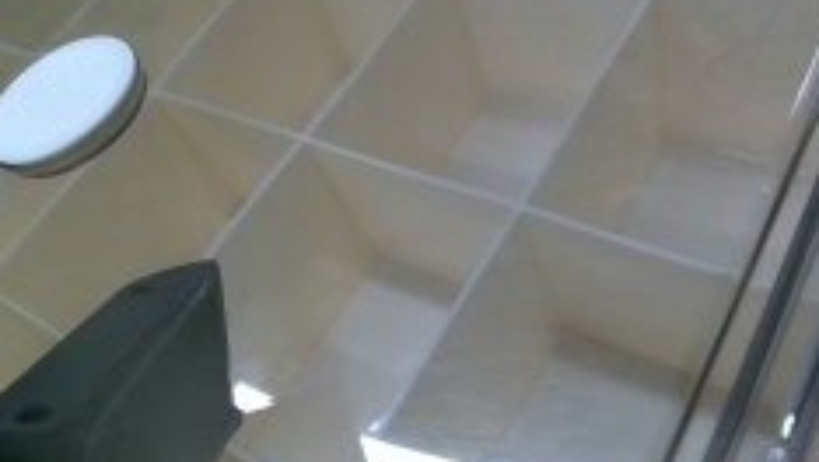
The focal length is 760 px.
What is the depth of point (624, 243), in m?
0.13
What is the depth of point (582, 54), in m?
0.19
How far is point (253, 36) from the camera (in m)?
0.22
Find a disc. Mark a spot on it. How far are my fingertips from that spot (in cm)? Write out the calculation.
Where the fingertips would meet: pixel (521, 302), depth ≈ 11.2 cm
Disc: pixel (61, 106), depth ≈ 14.9 cm
Ahead = object depth − fingertip depth = 14.9 − 11.2 = 3.7 cm
Right of the fingertips ≈ -8.7 cm
Down from the fingertips ≈ -3.6 cm
Total distance = √(ahead² + right² + down²) = √(3.7² + (-8.7)² + (-3.6)²) = 10.1 cm
